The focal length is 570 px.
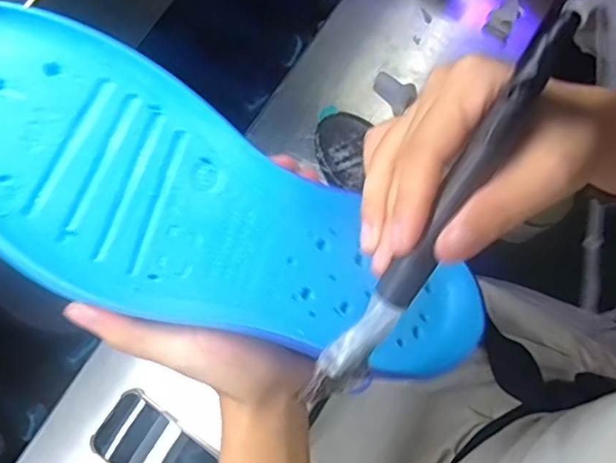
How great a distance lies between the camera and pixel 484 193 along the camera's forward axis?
0.711ft

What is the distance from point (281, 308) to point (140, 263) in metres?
0.07

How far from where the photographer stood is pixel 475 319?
302mm

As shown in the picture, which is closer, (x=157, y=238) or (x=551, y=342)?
(x=157, y=238)

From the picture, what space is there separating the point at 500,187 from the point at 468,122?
27 mm

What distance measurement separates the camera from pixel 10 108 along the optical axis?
218 millimetres

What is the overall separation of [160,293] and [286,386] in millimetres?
74

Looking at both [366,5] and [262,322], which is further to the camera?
[366,5]

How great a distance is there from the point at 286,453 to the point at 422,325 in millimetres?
96

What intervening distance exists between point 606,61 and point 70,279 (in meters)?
1.08

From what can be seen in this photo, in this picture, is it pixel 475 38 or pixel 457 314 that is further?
pixel 475 38

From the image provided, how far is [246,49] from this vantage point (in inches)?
30.44

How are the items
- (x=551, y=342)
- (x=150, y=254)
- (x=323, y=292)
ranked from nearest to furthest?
(x=150, y=254)
(x=323, y=292)
(x=551, y=342)

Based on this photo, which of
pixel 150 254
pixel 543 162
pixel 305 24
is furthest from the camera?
pixel 305 24

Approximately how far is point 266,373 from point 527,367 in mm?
243

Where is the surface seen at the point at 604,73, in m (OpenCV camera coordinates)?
(0.541, -0.290, 1.056)

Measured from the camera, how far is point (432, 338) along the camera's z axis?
1.002 ft

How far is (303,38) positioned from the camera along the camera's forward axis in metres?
0.82

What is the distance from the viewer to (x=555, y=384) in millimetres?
412

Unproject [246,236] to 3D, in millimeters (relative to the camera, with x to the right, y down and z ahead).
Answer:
(-29, 2, 270)

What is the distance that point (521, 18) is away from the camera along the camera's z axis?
0.76 metres

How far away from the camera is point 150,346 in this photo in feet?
0.81

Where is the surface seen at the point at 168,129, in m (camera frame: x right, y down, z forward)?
(-0.063, -0.046, 0.254)
